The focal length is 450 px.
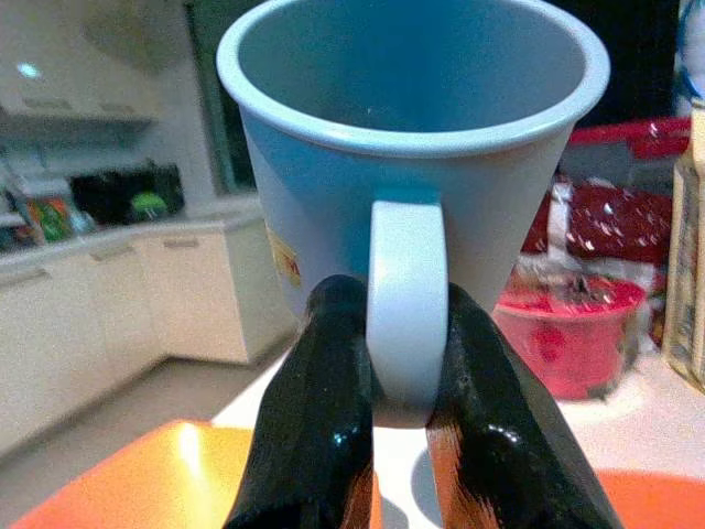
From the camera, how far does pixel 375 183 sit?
0.080m

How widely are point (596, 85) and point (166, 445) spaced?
0.987 ft

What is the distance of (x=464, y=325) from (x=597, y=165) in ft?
1.620

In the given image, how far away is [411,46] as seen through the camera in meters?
0.133

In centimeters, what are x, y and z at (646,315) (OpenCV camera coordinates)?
(26.3, 5.1, 40.6)

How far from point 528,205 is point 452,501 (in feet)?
0.204

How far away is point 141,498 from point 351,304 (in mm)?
259

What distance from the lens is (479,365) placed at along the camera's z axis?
0.063 m

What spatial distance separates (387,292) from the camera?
70 mm

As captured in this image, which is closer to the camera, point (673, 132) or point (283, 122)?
point (283, 122)

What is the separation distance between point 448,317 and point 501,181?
0.028 meters

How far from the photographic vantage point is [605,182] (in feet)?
1.555

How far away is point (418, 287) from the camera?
0.071 m

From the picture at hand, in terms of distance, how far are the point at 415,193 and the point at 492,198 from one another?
0.016 meters

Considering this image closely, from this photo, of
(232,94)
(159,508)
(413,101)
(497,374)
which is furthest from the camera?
(159,508)

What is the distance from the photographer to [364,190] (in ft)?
0.269

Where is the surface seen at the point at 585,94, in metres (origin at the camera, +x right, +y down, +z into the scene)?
(0.043, -0.031, 0.083)

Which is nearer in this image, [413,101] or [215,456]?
[413,101]

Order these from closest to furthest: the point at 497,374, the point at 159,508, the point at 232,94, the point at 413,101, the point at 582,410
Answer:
1. the point at 497,374
2. the point at 232,94
3. the point at 413,101
4. the point at 159,508
5. the point at 582,410

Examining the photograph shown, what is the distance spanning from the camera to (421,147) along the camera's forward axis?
0.073 meters

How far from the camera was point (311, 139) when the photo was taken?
7.6 centimetres

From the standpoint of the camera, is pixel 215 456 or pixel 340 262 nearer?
pixel 340 262

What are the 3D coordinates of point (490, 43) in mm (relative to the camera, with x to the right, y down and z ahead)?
(37, -59, 122)
